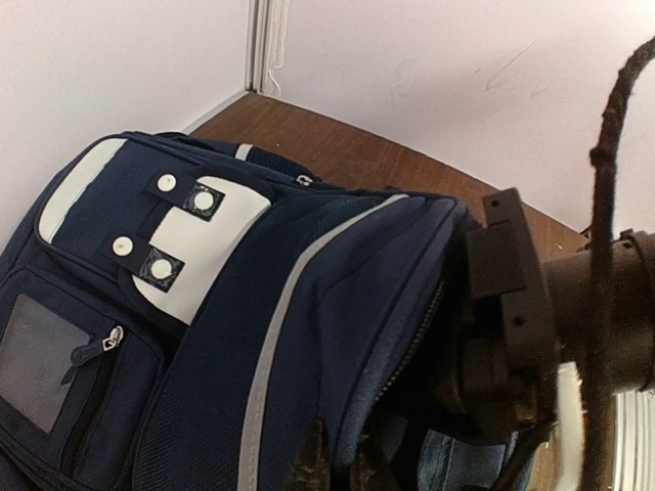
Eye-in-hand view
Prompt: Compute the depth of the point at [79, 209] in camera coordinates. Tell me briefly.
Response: The point at [79, 209] sits about 20 cm away.

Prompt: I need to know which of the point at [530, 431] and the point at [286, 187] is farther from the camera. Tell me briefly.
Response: The point at [286, 187] is the more distant one.

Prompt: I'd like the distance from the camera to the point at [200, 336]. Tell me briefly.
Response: Depth: 18 cm.

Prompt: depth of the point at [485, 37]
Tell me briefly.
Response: Depth: 41 cm.

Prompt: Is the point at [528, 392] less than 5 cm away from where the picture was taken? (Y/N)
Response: N

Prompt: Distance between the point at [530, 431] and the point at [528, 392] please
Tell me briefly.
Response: Around 3 cm, point to point.

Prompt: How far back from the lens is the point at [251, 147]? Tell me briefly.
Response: About 31 cm from the camera.

